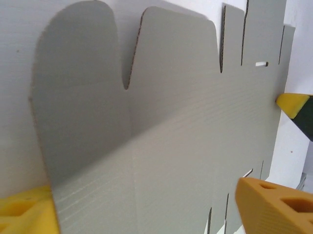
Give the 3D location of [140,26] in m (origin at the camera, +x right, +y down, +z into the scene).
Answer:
(-0.008, -0.047, 0.099)

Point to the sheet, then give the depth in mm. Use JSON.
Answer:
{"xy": [161, 136], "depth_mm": 122}

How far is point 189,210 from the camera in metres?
0.166

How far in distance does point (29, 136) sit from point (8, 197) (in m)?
0.025

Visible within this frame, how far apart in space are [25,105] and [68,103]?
0.050 feet

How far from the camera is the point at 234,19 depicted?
156 mm

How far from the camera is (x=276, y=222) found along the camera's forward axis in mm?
61

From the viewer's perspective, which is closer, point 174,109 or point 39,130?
point 39,130

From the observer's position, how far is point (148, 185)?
12.1 cm

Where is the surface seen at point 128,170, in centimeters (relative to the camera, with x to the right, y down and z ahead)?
(-1.5, 2.9, 10.6)

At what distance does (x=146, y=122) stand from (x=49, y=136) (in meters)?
0.051

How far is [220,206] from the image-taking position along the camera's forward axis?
20.9 centimetres

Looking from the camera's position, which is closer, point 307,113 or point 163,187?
point 163,187

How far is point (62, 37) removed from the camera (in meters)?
0.076

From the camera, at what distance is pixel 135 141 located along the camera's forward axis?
0.351 ft

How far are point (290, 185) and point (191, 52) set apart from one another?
527 millimetres

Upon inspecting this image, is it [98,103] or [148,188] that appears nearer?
[98,103]

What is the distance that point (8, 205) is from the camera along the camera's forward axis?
6.6cm
